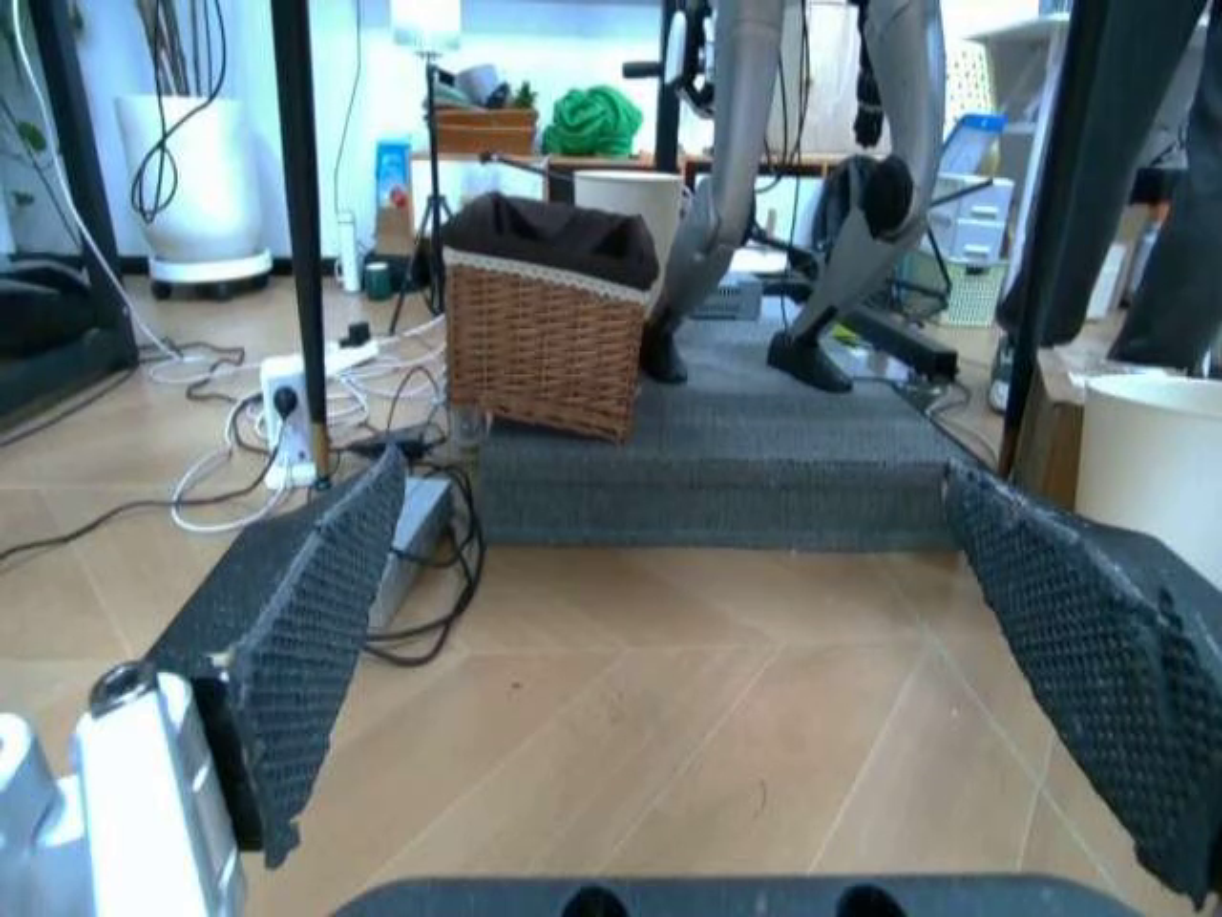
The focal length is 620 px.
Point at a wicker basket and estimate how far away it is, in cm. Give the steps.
Pixel: (545, 342)
Edges: (446, 326), (637, 366)
Size in pixels = √((637 − 446)² + (366 − 326)²) = 195 px
Actual size ≈ 28.8 cm
Distance = focal length × actual size / size in pixels = 620 × 28.8 / 195 = 91.6 cm
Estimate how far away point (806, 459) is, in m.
0.929
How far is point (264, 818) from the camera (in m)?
0.076
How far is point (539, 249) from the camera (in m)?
0.874
